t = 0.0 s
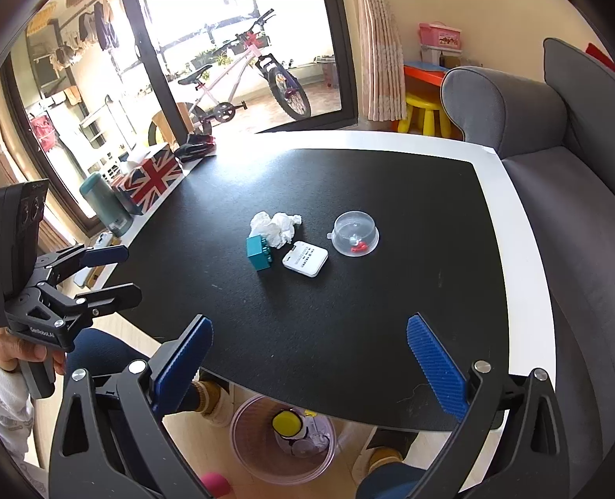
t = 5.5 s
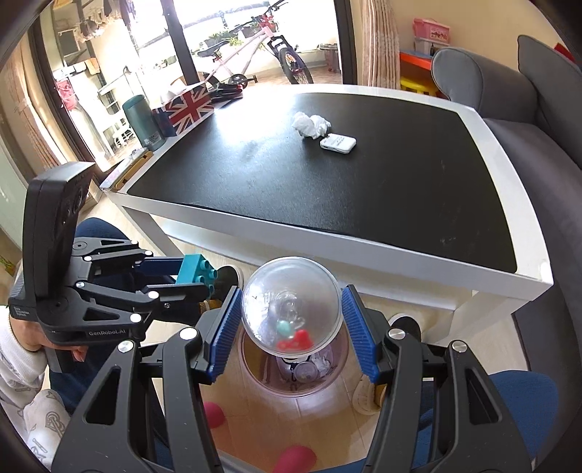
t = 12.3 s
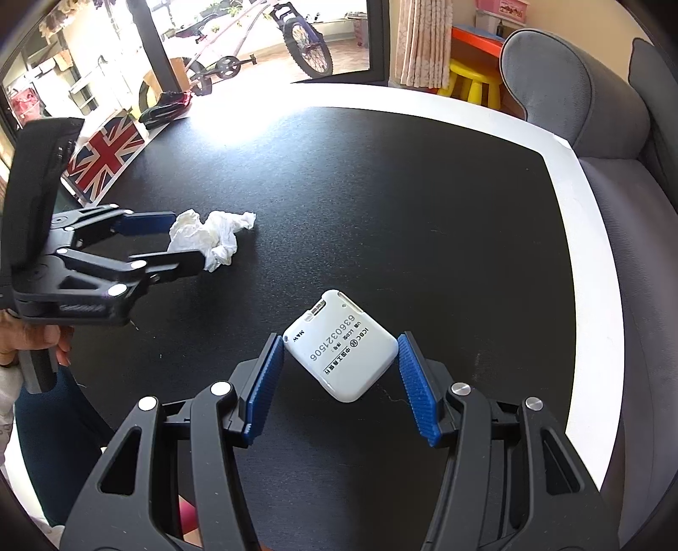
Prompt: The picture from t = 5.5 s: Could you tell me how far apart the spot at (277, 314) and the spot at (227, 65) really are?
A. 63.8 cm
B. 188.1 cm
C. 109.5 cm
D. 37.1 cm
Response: B.

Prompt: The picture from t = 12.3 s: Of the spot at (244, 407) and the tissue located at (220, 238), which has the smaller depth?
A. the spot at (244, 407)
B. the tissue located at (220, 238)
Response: A.

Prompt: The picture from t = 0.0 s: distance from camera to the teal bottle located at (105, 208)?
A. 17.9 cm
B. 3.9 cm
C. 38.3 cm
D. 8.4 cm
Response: C.

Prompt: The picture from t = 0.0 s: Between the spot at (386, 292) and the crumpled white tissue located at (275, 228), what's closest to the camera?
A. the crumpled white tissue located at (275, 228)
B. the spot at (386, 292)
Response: B.

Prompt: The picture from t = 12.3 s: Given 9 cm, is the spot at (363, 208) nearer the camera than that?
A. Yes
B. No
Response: B.

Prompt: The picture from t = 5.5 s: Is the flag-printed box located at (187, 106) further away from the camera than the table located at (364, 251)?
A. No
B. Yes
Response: B.

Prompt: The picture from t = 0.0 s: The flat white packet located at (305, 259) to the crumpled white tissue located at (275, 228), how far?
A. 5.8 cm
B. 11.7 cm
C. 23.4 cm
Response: A.

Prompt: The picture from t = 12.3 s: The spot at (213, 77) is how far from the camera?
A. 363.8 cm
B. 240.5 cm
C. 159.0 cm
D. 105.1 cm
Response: D.

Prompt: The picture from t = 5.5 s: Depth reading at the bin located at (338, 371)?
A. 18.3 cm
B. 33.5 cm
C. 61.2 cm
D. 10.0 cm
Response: B.

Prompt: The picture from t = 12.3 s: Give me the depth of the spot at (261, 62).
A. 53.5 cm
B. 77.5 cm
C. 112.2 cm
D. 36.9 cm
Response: C.

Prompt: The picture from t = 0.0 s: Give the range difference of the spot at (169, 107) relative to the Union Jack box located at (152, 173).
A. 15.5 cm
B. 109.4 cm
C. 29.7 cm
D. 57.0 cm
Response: D.

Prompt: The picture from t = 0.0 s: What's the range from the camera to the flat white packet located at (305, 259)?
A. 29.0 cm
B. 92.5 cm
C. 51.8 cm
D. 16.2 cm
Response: A.

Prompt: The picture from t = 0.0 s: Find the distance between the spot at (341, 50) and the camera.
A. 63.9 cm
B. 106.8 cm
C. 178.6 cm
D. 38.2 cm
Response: B.

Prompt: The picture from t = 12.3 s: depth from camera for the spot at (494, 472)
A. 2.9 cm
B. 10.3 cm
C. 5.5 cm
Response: B.

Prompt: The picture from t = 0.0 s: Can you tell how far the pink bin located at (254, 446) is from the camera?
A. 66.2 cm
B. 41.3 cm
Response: B.

